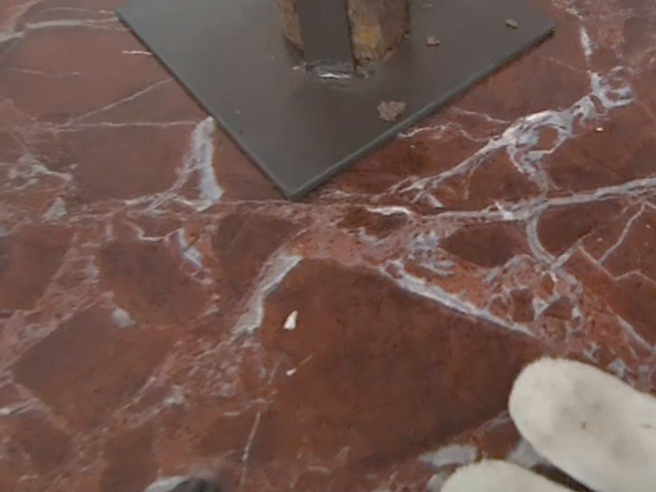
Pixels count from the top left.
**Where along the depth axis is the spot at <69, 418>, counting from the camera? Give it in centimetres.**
20.8 centimetres

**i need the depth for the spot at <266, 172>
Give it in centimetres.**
24.5 centimetres

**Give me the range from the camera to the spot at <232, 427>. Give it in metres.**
0.197 metres

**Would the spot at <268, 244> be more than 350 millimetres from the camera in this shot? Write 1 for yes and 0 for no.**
0

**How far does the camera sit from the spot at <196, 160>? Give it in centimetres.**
25.7 centimetres

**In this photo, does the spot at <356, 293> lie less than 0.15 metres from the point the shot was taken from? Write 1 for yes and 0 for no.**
0

